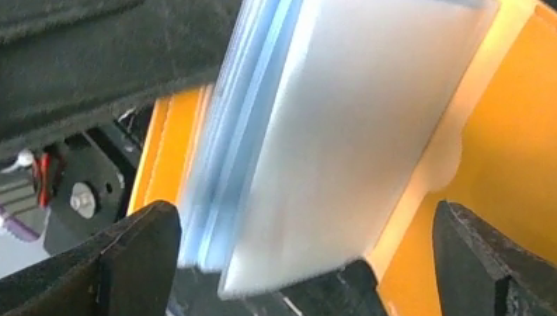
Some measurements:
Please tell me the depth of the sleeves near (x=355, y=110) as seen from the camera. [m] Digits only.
0.151

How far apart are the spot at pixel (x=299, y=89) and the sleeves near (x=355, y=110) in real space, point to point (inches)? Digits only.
0.7

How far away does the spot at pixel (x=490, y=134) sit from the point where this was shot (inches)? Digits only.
5.9

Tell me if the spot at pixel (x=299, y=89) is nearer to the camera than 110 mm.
no

